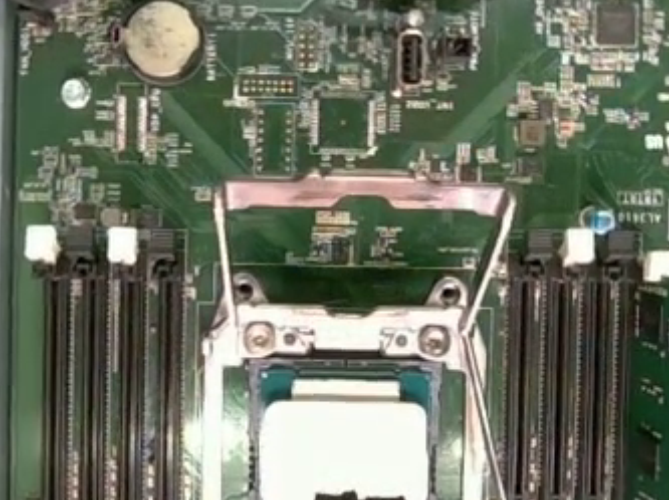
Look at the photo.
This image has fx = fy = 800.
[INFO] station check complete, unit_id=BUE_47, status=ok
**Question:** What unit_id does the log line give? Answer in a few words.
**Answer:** BUE_47

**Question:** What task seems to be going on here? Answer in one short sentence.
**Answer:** A processor seems to be getting fitted into or taken out of its socket.

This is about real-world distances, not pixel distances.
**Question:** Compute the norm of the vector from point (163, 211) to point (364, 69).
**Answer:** 6.7 centimetres

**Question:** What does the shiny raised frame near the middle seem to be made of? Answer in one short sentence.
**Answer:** It seems to be made of metal.

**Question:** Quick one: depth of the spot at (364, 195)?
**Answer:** 21.4 centimetres

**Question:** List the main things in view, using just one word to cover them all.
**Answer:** Motherboard

